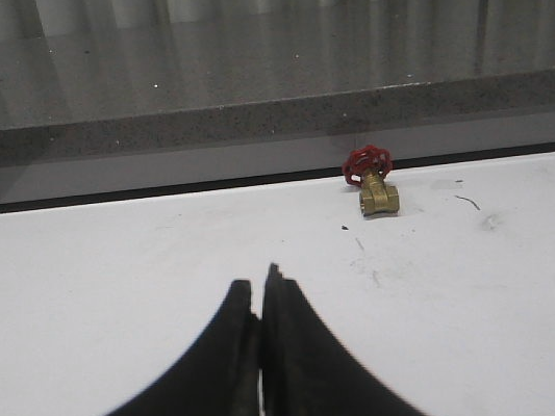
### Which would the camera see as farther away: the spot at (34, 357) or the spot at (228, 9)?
spot at (228, 9)

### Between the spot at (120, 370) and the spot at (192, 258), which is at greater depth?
spot at (192, 258)

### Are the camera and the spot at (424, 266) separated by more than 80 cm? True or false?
False.

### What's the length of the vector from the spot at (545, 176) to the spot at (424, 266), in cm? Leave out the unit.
20.8

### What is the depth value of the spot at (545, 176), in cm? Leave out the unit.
53.0

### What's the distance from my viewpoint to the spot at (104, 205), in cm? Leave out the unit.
57.0

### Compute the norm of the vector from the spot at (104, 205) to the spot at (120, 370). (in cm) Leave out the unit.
26.7

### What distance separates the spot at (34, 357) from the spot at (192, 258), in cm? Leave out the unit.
14.8

